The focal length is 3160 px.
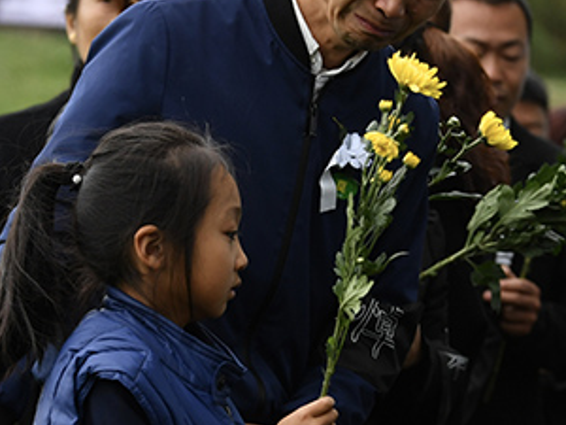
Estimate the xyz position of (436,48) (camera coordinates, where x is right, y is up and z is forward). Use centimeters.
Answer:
(30, 32, 614)

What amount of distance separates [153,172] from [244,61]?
45 cm

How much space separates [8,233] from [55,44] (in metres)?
40.4

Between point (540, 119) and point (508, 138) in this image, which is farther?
point (540, 119)

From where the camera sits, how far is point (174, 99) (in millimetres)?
4628

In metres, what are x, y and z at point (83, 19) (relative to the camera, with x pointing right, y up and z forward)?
(-0.40, 0.39, 6.42)

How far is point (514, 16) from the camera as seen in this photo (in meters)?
7.45

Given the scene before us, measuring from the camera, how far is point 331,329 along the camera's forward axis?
15.7ft

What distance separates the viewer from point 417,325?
5.06 meters

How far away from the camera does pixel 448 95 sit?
601 centimetres

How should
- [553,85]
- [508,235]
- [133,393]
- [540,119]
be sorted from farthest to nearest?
[553,85] > [540,119] > [508,235] > [133,393]

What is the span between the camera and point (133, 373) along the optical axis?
4051 millimetres

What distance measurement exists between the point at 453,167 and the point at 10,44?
127 ft

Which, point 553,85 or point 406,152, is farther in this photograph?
point 553,85

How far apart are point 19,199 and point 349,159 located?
0.47 m

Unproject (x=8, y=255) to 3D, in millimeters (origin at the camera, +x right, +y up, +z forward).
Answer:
(-376, -60, 4343)

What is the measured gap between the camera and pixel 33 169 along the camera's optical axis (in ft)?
14.8

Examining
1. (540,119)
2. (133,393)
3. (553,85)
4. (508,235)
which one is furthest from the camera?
(553,85)

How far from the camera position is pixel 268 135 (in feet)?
15.2

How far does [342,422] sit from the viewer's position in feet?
15.2

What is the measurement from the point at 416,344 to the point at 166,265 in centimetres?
95

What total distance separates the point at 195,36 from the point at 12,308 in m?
0.57

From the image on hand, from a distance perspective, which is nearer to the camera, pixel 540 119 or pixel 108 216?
pixel 108 216
